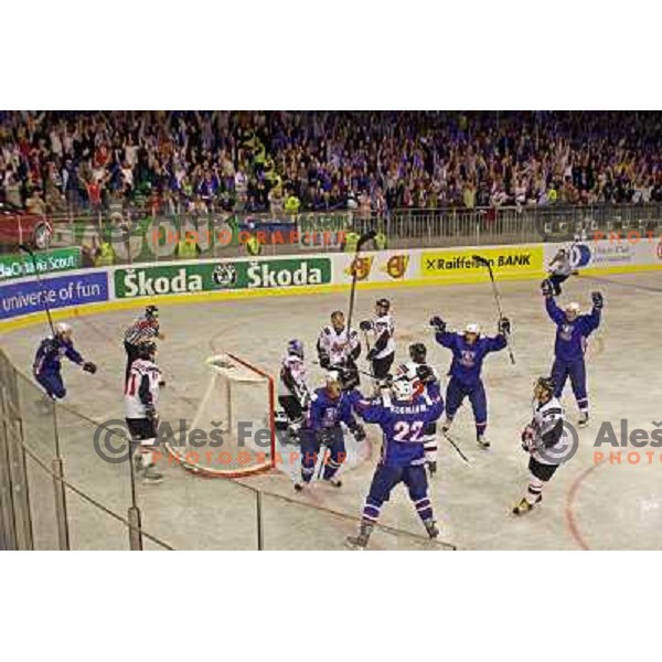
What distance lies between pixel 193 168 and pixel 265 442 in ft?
39.1

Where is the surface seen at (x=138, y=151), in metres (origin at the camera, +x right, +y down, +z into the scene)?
(-4.20, -3.91, 20.02)

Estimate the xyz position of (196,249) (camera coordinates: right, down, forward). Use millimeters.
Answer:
(-2696, -1631, 18438)

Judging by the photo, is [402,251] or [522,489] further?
[402,251]

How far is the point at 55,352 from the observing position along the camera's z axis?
10.2m

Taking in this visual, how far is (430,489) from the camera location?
8.57 m

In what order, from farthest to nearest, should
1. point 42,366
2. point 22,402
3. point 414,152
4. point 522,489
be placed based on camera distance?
point 414,152, point 42,366, point 522,489, point 22,402

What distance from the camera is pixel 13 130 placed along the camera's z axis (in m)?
18.7

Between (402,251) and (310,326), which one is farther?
(402,251)

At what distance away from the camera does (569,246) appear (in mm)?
21828

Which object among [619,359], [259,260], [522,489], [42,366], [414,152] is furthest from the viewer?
[414,152]

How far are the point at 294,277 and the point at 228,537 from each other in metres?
13.4

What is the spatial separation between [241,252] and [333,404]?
11289 mm

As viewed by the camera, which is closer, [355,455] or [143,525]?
[143,525]

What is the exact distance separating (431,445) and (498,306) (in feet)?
29.9

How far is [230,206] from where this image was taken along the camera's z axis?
65.1 feet

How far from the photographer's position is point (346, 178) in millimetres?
22125

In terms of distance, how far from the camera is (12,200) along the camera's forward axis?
58.1 ft

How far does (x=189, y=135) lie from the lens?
69.3 feet

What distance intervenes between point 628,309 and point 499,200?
6.32 metres

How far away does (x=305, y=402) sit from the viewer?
9.41 meters

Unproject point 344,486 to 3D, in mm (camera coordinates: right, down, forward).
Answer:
(130, 1463, 8648)

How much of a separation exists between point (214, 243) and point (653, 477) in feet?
37.7
